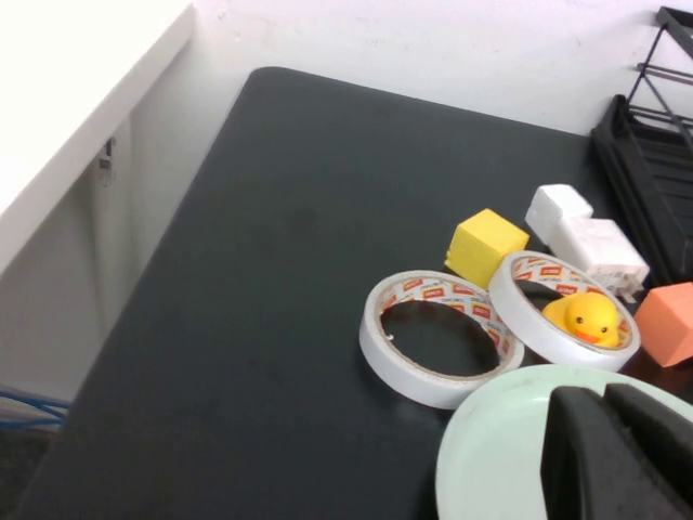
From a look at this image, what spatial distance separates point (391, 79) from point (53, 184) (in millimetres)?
362

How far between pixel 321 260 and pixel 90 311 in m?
0.576

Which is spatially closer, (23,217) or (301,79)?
(23,217)

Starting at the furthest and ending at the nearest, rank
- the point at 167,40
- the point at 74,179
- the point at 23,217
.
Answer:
the point at 167,40
the point at 74,179
the point at 23,217

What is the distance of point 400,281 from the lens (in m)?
0.423

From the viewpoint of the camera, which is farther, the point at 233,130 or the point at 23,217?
the point at 233,130

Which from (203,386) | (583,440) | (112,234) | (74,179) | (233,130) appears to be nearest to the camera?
(583,440)

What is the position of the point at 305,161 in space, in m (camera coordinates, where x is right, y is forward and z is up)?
(-0.030, 0.542, 0.089)

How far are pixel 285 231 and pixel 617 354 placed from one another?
0.231m

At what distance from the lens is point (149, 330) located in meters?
0.372

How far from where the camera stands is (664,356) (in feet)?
1.390

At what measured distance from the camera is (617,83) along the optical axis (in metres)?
0.648

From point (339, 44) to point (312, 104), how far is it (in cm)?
8.7

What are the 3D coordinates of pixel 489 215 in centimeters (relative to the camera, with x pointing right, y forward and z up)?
(10.6, 47.0, 3.9)

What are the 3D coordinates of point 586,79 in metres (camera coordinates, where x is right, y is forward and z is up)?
(0.240, 0.649, 0.187)

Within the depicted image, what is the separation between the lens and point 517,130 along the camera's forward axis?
0.655 metres

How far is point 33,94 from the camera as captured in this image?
51.8cm

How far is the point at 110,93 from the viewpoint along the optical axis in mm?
543

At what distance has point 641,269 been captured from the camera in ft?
1.534

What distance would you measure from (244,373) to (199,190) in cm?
17.8

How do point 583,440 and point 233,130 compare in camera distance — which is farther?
point 233,130

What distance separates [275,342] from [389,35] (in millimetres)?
395

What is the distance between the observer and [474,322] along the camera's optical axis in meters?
0.426
